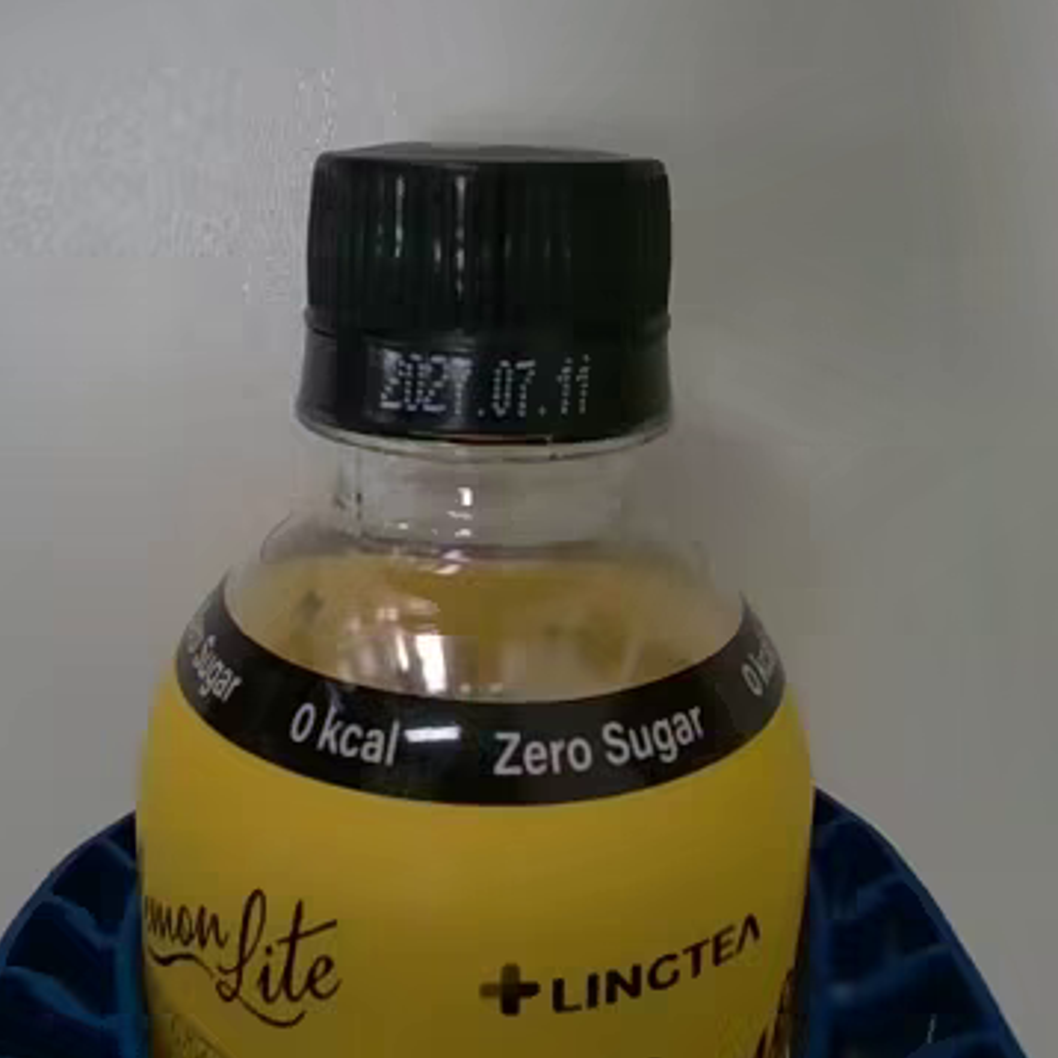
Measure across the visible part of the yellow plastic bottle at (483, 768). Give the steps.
Actual size: about 6.2 cm
Edge pixels: (143, 768), (808, 768)
Apparent size = 808 - 143 = 665 px
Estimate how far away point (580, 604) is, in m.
0.10
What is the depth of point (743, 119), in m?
0.13
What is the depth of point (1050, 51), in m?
0.13
